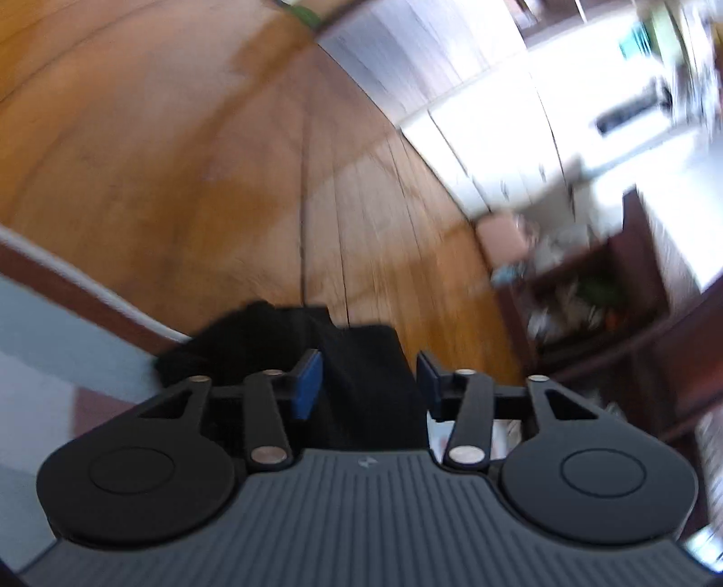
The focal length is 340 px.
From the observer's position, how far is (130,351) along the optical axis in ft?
0.550

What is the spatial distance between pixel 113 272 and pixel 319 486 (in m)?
0.210

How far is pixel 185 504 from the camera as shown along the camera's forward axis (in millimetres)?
46

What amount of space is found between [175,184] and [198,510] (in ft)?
0.959

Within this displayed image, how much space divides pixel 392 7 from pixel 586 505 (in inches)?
45.50

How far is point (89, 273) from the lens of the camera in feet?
0.529

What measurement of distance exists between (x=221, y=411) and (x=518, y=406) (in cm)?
8.4

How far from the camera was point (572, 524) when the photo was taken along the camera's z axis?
1.66 inches

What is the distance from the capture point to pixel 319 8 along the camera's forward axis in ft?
2.520

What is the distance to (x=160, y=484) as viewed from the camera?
0.049 meters

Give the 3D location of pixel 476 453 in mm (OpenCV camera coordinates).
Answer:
(23, 33, 64)

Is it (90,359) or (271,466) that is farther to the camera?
(90,359)

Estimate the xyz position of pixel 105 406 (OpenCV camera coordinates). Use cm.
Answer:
(-14.9, 6.1, 13.9)

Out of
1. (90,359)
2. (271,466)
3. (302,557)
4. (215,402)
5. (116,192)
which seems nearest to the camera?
(302,557)

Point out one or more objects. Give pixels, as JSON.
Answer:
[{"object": "black garment", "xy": [361, 361]}]

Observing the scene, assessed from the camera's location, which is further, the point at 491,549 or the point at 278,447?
the point at 278,447

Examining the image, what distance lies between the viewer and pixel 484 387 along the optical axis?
9.4 cm

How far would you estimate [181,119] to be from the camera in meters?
0.286
